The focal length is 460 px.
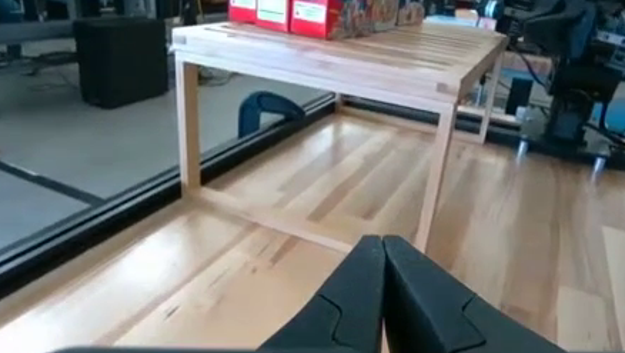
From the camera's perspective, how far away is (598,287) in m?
0.381

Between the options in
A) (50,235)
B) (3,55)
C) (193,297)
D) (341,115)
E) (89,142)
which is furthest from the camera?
(3,55)

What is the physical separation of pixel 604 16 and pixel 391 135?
1.040 feet

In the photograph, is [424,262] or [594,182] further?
[594,182]

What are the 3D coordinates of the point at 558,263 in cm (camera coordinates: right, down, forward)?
(22.8, 8.1, 41.2)

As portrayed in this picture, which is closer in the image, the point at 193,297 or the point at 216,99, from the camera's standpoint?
the point at 193,297

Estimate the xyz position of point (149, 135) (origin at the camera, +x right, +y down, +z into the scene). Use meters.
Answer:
(-1.025, -0.260, 2.987)

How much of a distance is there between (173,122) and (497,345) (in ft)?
10.886

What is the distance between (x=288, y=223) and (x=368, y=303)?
0.375m

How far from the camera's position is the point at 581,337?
0.325 meters

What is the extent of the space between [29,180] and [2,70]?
4.858ft

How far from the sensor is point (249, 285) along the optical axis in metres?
0.362

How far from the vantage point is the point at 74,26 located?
3203mm

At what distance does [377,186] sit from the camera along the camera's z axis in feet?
1.772

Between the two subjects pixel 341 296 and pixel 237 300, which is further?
pixel 237 300

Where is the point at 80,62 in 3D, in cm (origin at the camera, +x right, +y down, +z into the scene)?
(-161.0, -79.5, 332.1)

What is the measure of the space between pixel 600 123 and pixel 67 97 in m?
3.658

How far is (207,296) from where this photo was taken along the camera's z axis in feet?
1.141

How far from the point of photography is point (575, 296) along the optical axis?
369 mm

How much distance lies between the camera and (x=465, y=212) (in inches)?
19.41

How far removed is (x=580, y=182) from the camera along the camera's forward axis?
58.7cm

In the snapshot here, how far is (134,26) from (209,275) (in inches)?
131.63

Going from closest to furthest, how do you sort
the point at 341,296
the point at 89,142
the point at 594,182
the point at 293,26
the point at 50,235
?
the point at 341,296 → the point at 50,235 → the point at 293,26 → the point at 594,182 → the point at 89,142
